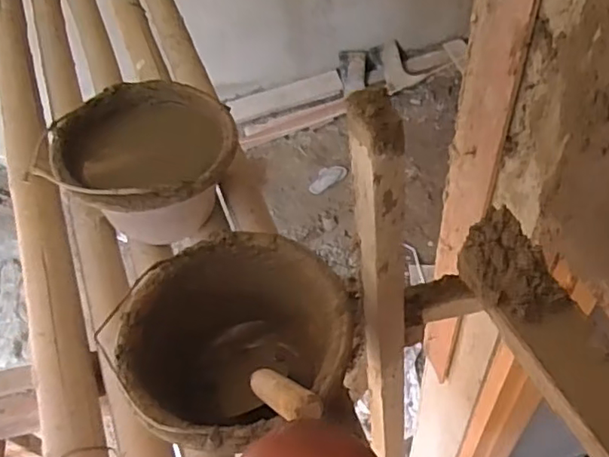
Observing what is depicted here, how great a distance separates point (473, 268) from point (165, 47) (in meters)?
0.978

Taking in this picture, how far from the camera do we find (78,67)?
129.9cm

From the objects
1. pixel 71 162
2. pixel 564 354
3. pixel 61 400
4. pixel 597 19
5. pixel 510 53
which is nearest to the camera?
pixel 564 354

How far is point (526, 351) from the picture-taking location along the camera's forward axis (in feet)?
1.533

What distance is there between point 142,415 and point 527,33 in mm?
566

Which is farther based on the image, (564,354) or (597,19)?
(597,19)

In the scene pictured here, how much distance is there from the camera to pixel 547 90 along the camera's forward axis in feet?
2.068

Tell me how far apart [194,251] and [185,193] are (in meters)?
0.116

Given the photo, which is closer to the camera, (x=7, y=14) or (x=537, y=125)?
(x=537, y=125)

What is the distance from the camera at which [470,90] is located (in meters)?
0.784

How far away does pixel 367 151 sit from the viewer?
0.570 meters

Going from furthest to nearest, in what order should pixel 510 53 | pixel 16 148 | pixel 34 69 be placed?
pixel 34 69, pixel 16 148, pixel 510 53

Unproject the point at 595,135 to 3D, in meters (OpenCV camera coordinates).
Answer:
(0.289, -0.093, 0.577)

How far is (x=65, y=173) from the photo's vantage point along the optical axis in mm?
816

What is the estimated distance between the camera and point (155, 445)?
72.0 centimetres

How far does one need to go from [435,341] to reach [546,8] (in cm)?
81.2

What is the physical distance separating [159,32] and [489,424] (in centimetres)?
111.2

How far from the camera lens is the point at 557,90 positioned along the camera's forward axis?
61.8 cm

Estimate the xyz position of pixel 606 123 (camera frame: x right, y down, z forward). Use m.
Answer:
(0.291, -0.101, 0.558)

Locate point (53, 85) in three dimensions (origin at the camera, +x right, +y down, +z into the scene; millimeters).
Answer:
(-525, -299, 1242)

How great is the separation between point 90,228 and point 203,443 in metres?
0.488

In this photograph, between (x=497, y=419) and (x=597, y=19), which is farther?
(x=497, y=419)

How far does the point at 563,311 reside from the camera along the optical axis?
1.561ft
